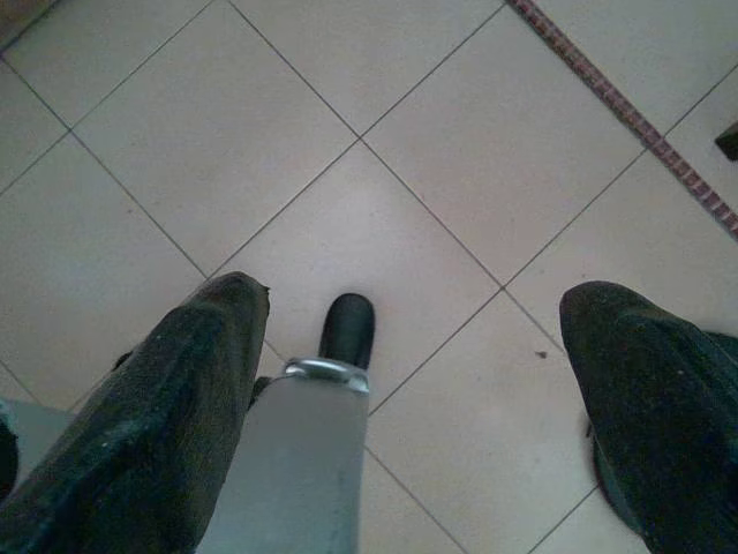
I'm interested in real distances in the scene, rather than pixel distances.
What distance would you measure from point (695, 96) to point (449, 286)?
1.516 ft

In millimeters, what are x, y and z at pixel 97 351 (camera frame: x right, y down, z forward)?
(-374, 112, 643)

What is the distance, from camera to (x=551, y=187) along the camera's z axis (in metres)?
0.667

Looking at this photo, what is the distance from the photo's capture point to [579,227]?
0.668 metres

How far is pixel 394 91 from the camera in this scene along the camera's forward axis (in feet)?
2.170

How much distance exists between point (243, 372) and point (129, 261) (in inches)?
25.33

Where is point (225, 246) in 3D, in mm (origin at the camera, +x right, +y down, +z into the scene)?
(-198, -35, 652)

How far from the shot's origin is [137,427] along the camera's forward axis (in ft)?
0.184

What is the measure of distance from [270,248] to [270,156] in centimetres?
13.1

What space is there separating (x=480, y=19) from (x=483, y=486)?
26.34 inches

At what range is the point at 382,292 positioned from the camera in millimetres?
659

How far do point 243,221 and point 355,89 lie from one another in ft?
0.807

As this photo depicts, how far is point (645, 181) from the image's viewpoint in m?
0.670

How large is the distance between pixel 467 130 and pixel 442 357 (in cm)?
32.6

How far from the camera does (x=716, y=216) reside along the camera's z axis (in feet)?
2.204

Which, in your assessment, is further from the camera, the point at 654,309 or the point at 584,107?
the point at 584,107

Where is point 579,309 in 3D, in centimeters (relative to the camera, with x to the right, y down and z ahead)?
(4.4, 0.8, 9.4)

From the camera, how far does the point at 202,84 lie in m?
0.654

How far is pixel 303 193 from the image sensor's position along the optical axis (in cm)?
65.7

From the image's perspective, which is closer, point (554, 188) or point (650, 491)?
point (650, 491)

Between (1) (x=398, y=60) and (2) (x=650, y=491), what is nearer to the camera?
(2) (x=650, y=491)
